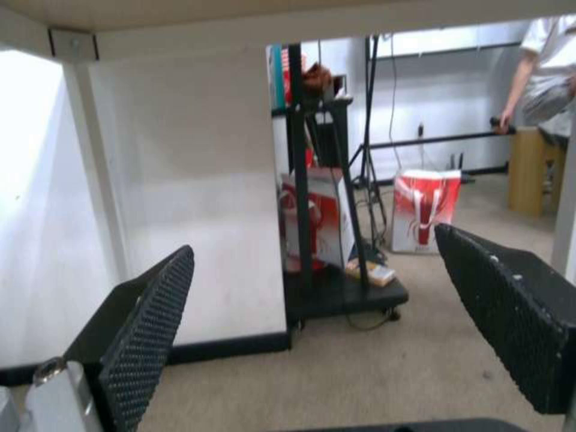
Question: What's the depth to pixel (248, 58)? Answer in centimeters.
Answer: 76.4 centimeters

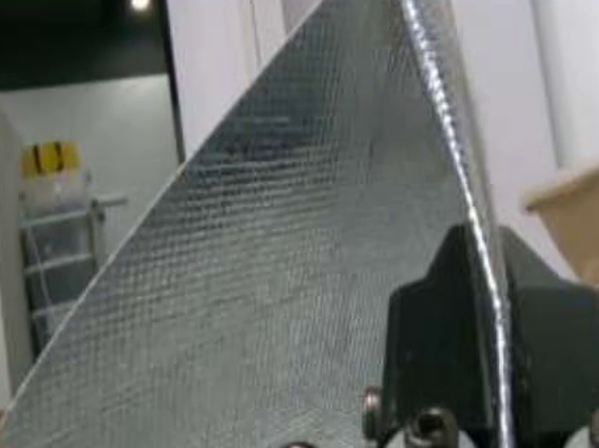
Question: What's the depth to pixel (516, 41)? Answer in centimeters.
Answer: 155.4 centimeters

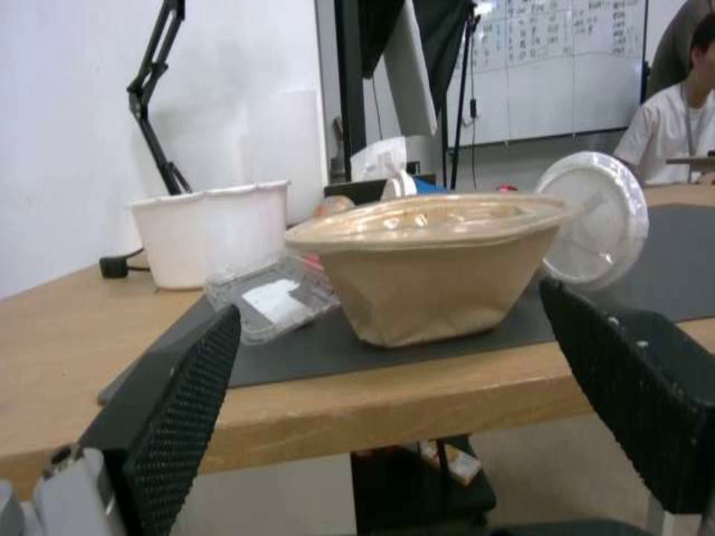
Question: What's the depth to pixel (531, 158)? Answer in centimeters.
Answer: 295.9 centimeters

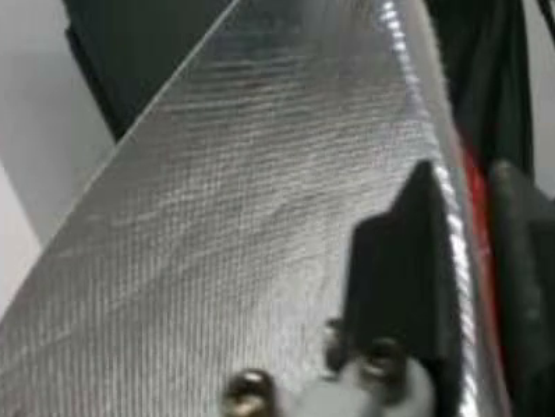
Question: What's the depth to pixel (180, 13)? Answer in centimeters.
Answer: 98.0 centimeters

